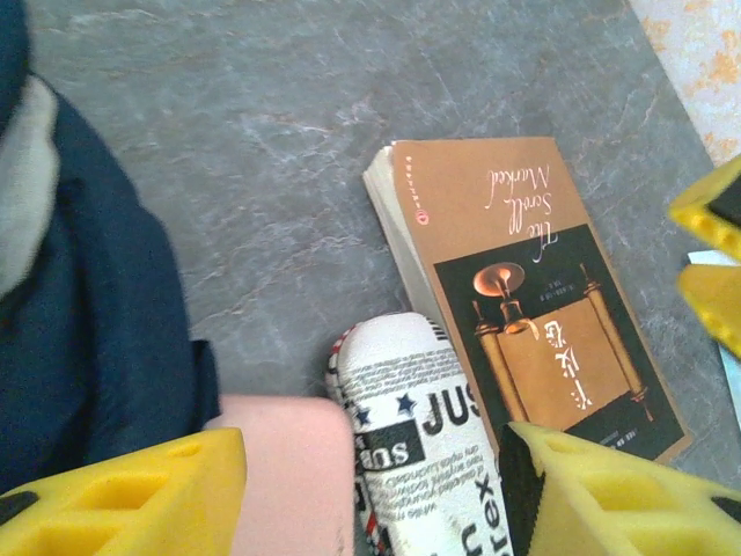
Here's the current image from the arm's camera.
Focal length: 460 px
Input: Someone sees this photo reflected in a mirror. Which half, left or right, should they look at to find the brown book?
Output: left
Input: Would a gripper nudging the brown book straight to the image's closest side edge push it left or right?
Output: right
